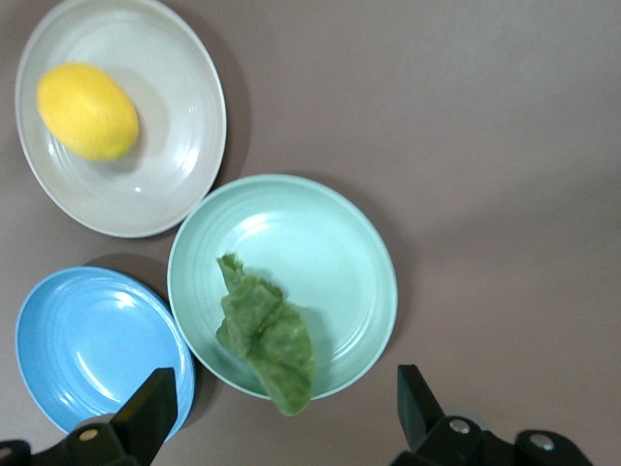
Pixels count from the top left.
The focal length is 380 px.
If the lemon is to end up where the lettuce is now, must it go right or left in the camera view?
Right
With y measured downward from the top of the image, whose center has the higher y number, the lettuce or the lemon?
The lettuce
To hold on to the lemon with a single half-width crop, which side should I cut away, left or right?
Right
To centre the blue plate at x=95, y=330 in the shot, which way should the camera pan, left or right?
Left
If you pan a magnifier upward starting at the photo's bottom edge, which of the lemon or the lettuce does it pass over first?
The lettuce
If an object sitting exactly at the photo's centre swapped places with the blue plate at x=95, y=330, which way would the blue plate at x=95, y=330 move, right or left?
Right
